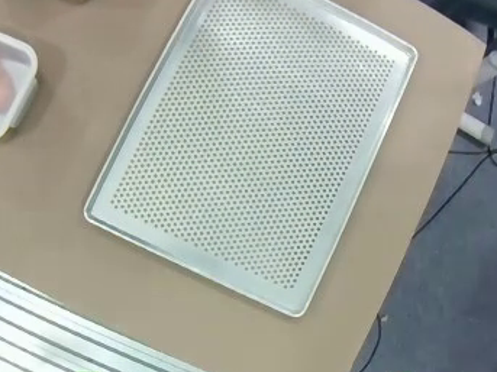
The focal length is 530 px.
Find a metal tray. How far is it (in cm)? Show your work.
Pixel: (241, 158)
Opposite edges: (148, 81), (361, 183)
Size in pixels = √((361 − 148)² + (183 − 81)²) = 236 px
Physical size ≈ 30.6 cm
Distance from the camera = focal length × physical size ÷ size in pixels = 530 × 30.6 ÷ 236 = 68.7 cm
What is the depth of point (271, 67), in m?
0.66
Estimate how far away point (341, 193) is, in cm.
67.2
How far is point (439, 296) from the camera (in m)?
1.62
